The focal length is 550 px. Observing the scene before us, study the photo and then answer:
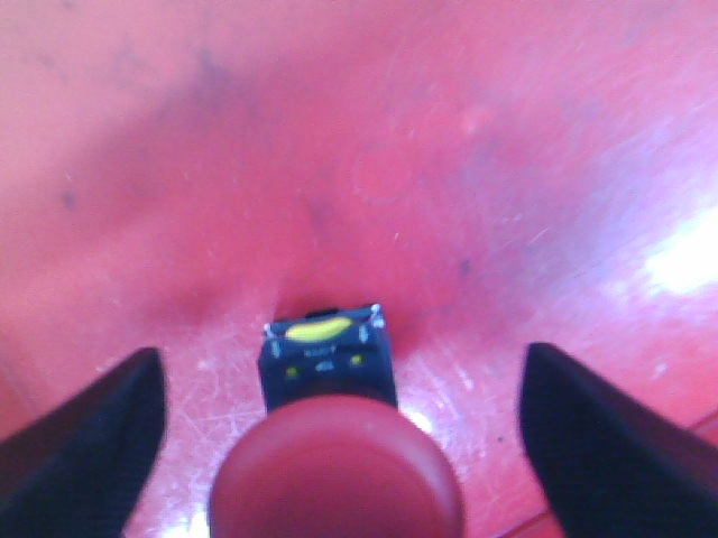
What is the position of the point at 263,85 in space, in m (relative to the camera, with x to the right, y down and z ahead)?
(-0.022, -0.043, 0.149)

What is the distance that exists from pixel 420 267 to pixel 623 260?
5.8 centimetres

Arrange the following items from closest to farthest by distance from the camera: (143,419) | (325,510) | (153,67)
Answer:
1. (325,510)
2. (143,419)
3. (153,67)

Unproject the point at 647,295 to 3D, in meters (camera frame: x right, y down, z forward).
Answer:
(0.087, 0.014, 0.160)

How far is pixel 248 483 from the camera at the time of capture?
0.083 meters

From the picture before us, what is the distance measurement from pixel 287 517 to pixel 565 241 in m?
0.111

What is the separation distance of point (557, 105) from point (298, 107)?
0.071 meters

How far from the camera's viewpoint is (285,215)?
151mm

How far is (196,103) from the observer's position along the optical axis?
0.148 m

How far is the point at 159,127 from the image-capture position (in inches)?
5.82

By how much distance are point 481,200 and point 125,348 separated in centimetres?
10.6

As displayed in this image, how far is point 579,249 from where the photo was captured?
0.157 metres

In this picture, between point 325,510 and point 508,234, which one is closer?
point 325,510

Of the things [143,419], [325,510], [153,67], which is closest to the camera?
[325,510]

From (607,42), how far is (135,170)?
0.437ft

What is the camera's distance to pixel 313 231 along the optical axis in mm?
152

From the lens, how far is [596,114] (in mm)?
154

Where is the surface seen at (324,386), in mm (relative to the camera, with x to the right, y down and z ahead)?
(-4, 30, 121)

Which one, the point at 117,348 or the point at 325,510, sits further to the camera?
the point at 117,348

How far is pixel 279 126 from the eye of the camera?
15.0 cm

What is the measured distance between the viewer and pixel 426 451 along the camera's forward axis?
8.7 centimetres

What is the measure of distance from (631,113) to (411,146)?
0.204 ft

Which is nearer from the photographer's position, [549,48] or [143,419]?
[143,419]
